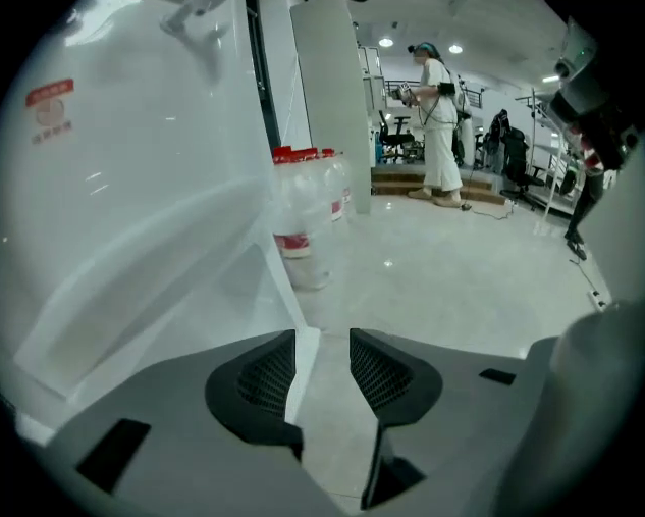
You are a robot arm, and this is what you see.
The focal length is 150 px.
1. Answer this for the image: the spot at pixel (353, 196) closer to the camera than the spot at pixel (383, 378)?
no
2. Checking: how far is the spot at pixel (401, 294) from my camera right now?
approximately 53.5 centimetres
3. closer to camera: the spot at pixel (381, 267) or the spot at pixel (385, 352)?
the spot at pixel (385, 352)
